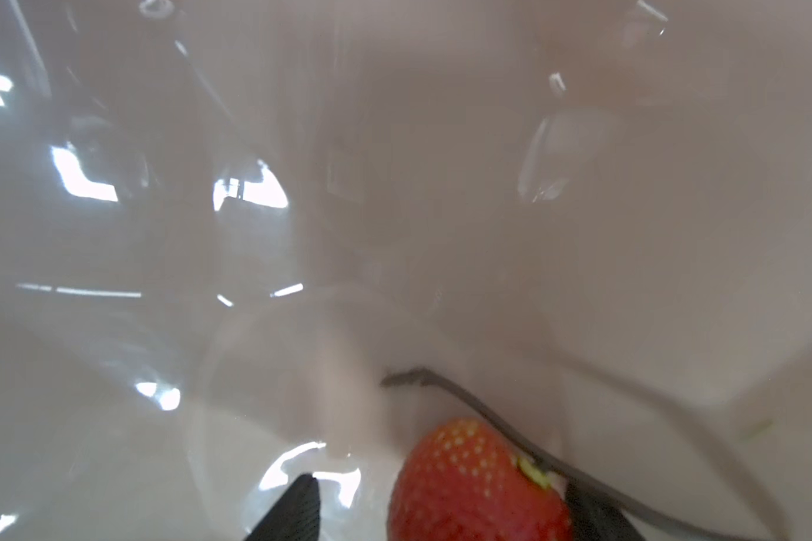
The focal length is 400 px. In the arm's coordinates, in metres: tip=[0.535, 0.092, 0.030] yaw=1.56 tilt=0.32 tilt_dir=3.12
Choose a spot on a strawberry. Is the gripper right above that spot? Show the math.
Strawberry: at (478, 523)
Going straight down, the gripper lands at: (439, 509)
Gap right in the picture ≈ 0.008 m
Gap up in the picture ≈ 0.008 m (measured parallel to the ground, though from here the point appears below the landing spot)
Picture right, in the arm's axes = (cos(yaw), sin(yaw)) = (cos(1.56), sin(1.56)) = (0.011, 1.000)
Picture up, in the arm's axes = (-sin(yaw), cos(yaw)) = (-1.000, 0.011)
Move = gap right · picture right + gap up · picture up = 0.008 · (0.011, 1.000) + 0.008 · (-1.000, 0.011) = (-0.008, 0.008) m
New position = tip + move = (0.535, 0.092) + (-0.008, 0.008) = (0.527, 0.100) m
Distance to move = √((-0.008)² + 0.008²) = 0.011 m
Lined up (within 0.02 m)? 0.011 < 0.02, so yes
